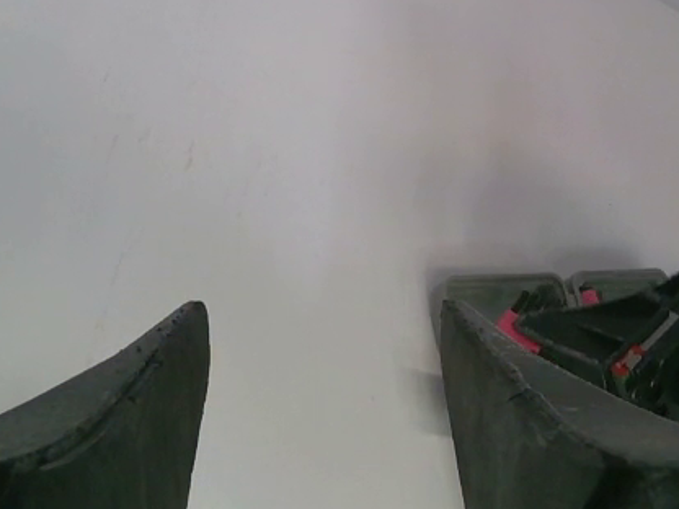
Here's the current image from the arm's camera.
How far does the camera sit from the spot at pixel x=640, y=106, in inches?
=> Approximately 26.5 in
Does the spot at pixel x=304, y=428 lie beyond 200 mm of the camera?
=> Yep
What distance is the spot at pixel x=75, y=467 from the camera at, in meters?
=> Approximately 0.073 m
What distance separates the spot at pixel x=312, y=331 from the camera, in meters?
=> Approximately 0.416 m
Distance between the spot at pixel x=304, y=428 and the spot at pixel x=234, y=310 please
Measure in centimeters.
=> Approximately 8.4 cm
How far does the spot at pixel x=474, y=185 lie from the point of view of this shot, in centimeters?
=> Approximately 52.5 cm
